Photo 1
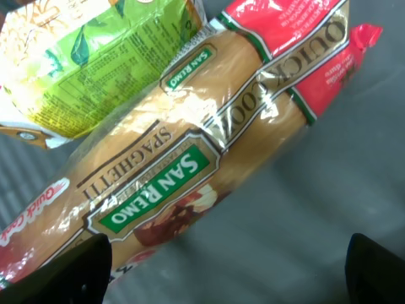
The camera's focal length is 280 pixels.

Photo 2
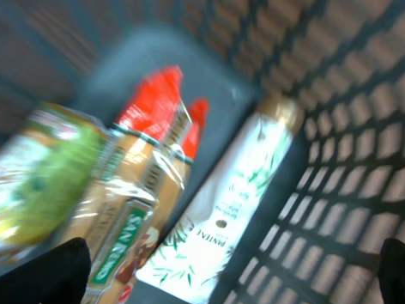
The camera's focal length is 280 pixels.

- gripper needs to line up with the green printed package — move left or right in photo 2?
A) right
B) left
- B
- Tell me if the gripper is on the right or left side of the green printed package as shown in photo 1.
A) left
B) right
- B
